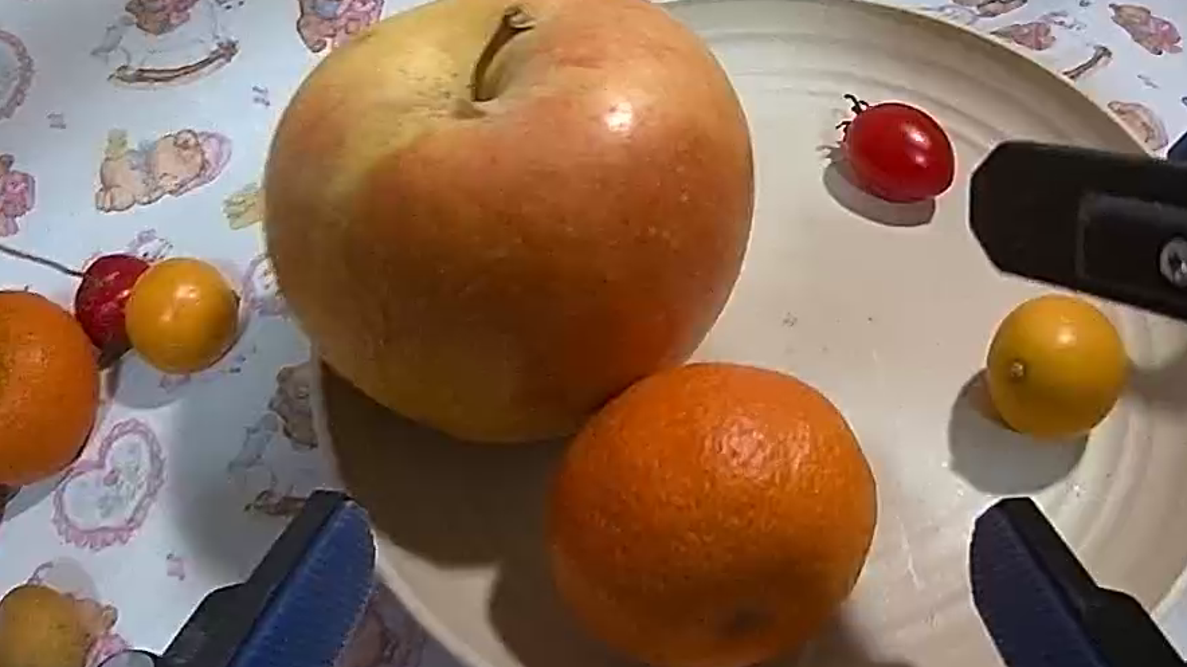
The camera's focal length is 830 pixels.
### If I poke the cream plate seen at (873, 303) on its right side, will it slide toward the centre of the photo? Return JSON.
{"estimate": "yes"}

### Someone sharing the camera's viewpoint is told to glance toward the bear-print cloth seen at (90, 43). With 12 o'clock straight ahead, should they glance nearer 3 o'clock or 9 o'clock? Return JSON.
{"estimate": "9 o'clock"}

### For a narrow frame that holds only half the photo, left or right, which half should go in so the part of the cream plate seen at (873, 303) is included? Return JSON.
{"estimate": "right"}

